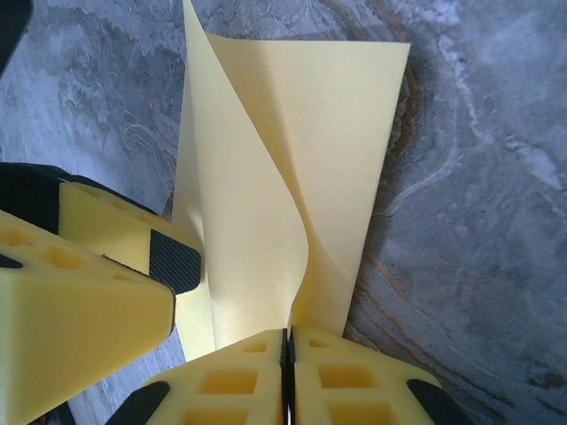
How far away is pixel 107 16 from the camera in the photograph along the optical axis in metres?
0.179

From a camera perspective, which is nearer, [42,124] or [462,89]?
[462,89]

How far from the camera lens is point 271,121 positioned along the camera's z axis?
0.307ft

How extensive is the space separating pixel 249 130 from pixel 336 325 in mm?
58

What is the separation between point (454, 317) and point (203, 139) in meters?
0.084

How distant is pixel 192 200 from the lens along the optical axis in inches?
5.29

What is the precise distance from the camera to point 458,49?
65 mm

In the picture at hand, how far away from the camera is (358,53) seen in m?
0.077

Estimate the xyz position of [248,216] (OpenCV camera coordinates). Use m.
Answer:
(-0.011, 0.001, 0.102)

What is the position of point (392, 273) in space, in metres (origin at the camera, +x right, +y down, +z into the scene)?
(0.025, 0.014, 0.079)

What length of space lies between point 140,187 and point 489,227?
0.503ft

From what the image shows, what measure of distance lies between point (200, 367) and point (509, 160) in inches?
2.75

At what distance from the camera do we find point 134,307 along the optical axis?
0.279ft

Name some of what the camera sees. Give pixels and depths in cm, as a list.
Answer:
- paper (266, 150): 9.6 cm

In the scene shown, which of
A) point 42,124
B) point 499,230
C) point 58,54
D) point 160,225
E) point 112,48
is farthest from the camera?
point 42,124

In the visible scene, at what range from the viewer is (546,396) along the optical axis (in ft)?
0.198

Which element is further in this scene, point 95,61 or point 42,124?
point 42,124

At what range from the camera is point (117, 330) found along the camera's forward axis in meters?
0.083
